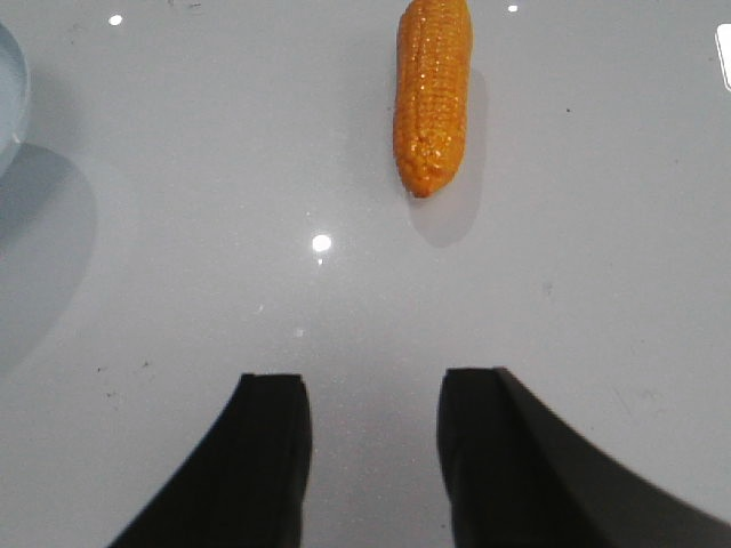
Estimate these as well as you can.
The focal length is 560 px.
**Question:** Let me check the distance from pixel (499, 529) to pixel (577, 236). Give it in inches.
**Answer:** 9.4 inches

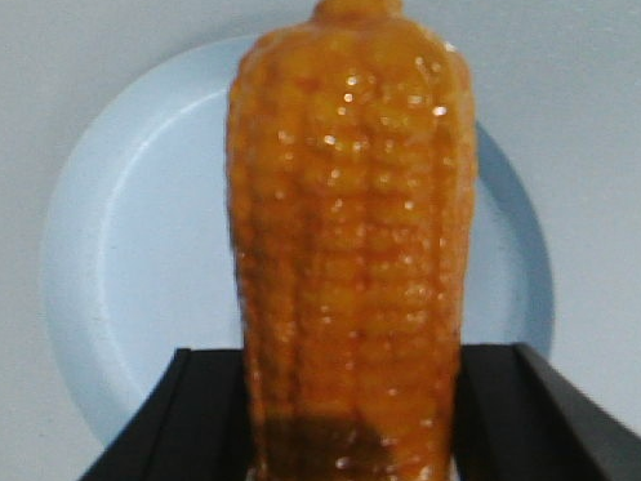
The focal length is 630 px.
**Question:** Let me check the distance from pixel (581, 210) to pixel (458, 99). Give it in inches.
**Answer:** 3.1 inches

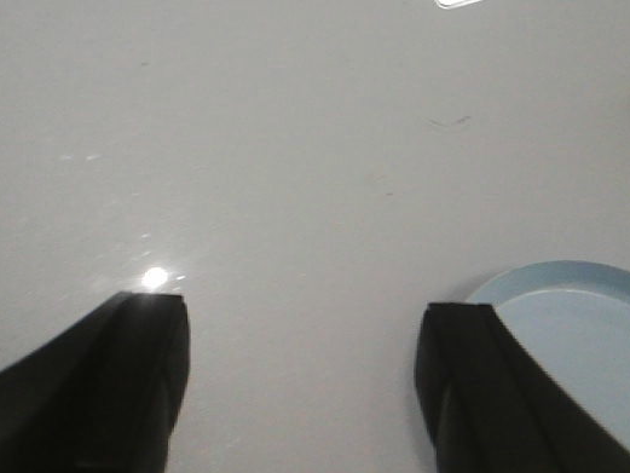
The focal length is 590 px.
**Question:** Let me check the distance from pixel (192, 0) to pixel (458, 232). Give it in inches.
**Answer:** 12.7 inches

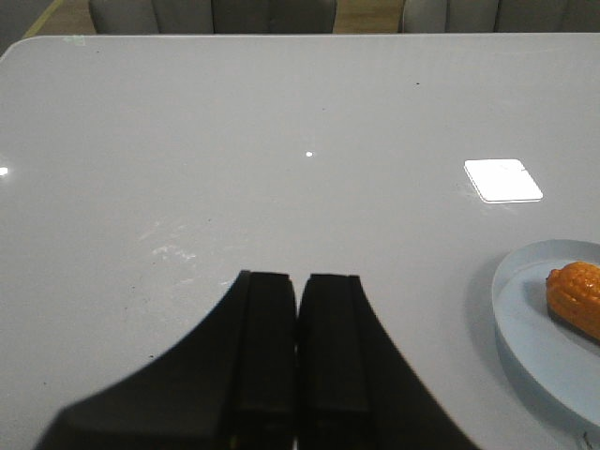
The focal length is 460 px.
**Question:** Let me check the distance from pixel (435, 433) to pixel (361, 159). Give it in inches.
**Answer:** 19.4 inches

